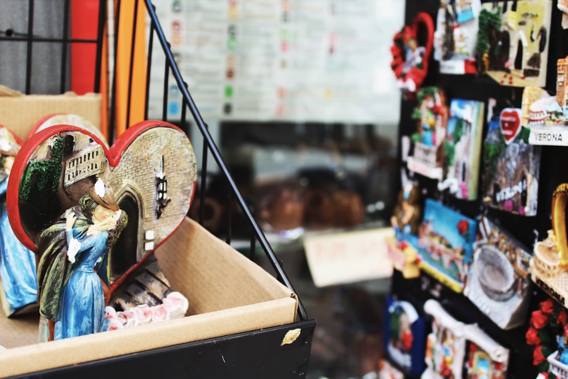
Of the souvenir magnet at pixel x=498, y=277 and the woman figurine in blue dress at pixel x=78, y=265, which has the smaller depth?
1. the souvenir magnet
2. the woman figurine in blue dress
Answer: 2
what depth is the heart-shaped souvenir figurine at pixel x=121, y=168 at
1. 26 inches
2. 18 inches
Answer: 2
Check whether the distance from the camera to the point at x=475, y=57 exceeds 10 inches.
1. No
2. Yes
Answer: 2
